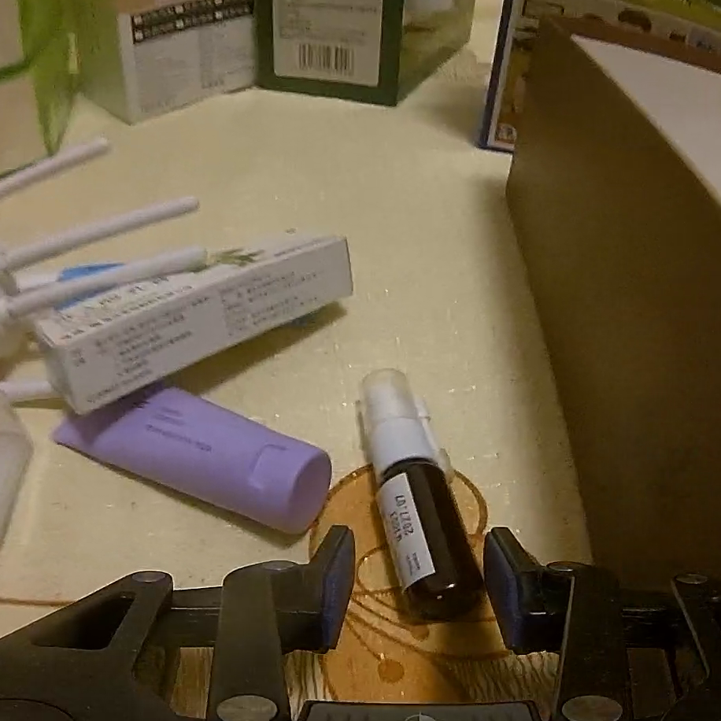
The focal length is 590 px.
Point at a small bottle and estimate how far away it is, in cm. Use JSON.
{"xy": [435, 567], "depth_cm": 15.9}
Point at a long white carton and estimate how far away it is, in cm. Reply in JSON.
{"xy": [120, 340], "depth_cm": 18.0}
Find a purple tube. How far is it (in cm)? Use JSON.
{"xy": [168, 436], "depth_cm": 18.3}
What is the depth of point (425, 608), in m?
0.163
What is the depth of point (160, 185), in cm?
32.8
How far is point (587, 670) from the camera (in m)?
0.066
